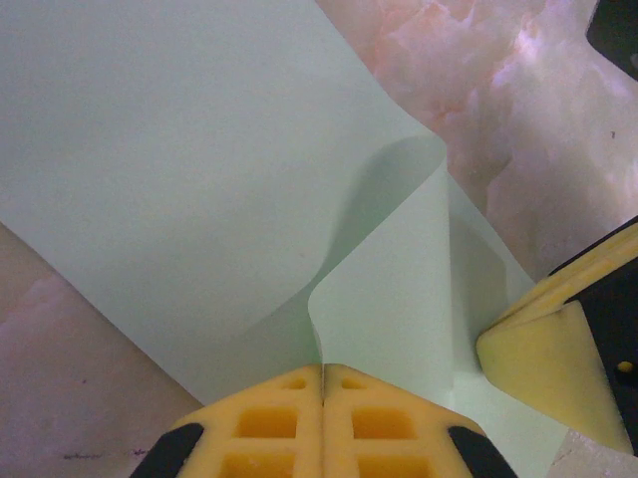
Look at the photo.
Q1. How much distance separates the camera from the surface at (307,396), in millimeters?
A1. 74

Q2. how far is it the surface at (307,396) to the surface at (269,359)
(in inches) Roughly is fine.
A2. 1

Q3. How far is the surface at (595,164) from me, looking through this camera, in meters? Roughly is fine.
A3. 0.16

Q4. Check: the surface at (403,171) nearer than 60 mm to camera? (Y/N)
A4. N.

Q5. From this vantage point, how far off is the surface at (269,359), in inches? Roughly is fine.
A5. 4

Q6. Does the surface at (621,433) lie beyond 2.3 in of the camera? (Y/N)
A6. Y.

